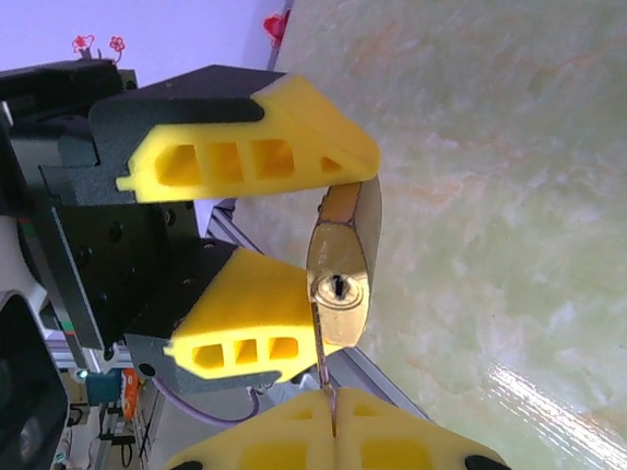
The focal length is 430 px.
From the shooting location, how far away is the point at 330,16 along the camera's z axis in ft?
1.73

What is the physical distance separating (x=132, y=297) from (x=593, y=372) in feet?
0.75

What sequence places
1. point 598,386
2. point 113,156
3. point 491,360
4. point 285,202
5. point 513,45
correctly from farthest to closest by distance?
point 285,202
point 513,45
point 491,360
point 598,386
point 113,156

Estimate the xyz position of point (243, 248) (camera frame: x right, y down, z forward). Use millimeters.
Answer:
(-29, 6, 177)

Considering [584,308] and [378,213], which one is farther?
[584,308]

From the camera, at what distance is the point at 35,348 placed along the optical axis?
0.10 meters

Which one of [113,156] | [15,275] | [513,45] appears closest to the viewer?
[113,156]

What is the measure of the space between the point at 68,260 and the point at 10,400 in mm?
38

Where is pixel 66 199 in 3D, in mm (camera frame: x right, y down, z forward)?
(-63, -9, 109)

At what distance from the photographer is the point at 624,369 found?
0.677 feet

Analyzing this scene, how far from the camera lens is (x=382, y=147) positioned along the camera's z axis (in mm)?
398

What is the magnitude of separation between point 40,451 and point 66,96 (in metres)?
0.09

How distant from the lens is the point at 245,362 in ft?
0.46

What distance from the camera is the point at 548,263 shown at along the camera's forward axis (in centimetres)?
24.8

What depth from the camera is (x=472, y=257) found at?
0.967 ft

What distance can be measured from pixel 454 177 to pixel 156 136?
0.862 feet

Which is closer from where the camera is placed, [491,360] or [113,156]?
[113,156]

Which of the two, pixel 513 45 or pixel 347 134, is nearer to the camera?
pixel 347 134

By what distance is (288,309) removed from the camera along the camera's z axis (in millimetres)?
140

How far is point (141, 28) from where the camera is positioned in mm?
640

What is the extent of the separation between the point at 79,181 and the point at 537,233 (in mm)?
248

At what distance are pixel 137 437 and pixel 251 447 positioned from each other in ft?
3.48

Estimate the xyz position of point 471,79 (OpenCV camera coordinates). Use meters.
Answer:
(0.121, -0.119, 0.322)
